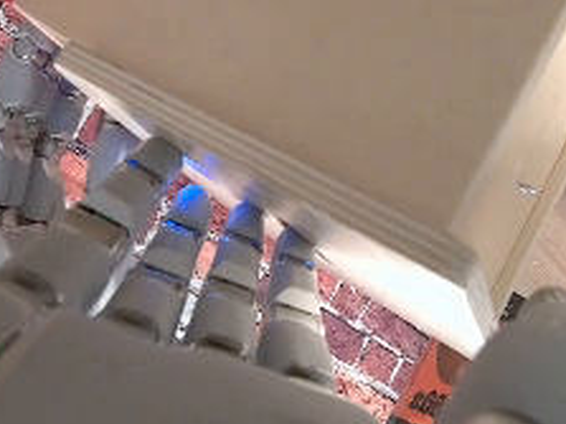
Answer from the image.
Query: So how far away from us is the surface at x=445, y=1 in this picture (millimetres)? Roughly is fine.
Result: about 136 mm
Query: Depth of the surface at x=239, y=168 from the viewer (millimetres)? Roughly is fine.
Result: about 131 mm
Query: I'm wondering how far the surface at x=458, y=250 is from the surface at x=201, y=29. Measure in millimetres. Roughly is fine.
Result: about 90 mm
Query: Give me the range from the camera to the surface at x=458, y=250. Measure in millimetres. Roughly is fine.
Result: about 116 mm
Query: From this vantage point, how far off is the surface at x=361, y=130 (millimetres)? Roughly is fine.
Result: about 131 mm
Query: distance camera the surface at x=201, y=29
Measure in millimetres. Roughly is fine.
Result: about 157 mm
Query: Give me the range from the camera to the surface at x=173, y=79. Measure in millimetres. Roughly is fine.
Result: about 153 mm
Query: Please tell me the depth of the surface at x=498, y=79 as seen from the camera. Measure in millimetres. Roughly is fine.
Result: about 125 mm
